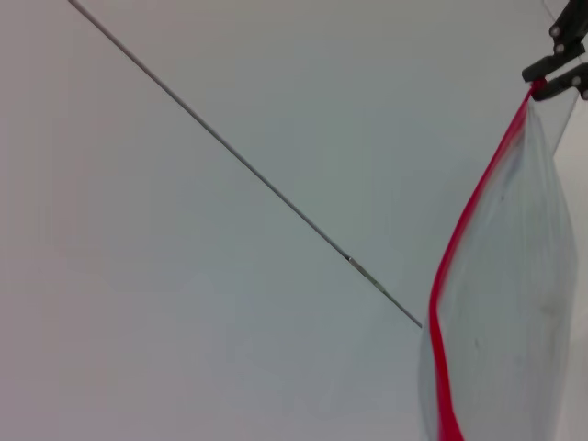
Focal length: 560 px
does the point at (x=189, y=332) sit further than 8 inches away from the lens yes
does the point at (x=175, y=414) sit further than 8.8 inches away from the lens yes
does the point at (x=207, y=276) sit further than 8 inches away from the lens yes
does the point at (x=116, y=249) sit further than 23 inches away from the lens no
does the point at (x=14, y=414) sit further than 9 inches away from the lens yes
